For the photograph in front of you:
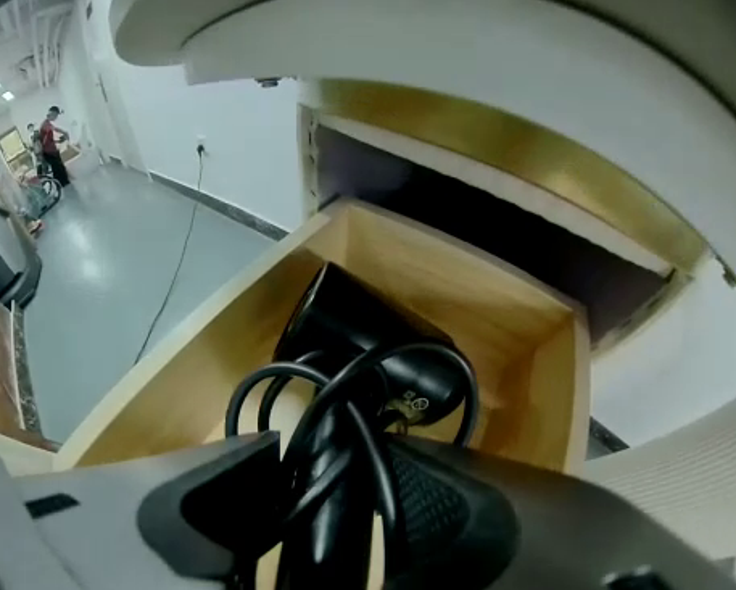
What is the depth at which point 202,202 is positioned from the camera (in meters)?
1.305

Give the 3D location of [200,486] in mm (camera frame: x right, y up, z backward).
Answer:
(-42, -50, -43)

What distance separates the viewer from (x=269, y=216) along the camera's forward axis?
3.412ft

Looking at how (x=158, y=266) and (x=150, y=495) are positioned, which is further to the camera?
(x=158, y=266)

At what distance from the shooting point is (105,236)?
3.548ft

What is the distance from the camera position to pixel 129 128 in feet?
4.113

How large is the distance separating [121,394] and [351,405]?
124 millimetres

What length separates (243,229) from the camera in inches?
46.75

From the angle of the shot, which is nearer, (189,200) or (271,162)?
(271,162)

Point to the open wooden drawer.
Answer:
[540,363]

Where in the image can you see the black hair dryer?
[361, 345]

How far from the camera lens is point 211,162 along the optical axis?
101.1 centimetres

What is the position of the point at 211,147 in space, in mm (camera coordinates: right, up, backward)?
(-729, 741, -941)

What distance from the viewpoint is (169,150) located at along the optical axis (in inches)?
45.19

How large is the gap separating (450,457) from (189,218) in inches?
67.10

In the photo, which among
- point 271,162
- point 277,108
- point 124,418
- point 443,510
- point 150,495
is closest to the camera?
point 150,495

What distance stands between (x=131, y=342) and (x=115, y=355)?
0.092m

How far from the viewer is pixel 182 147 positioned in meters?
1.059

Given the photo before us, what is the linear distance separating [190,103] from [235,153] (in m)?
0.404
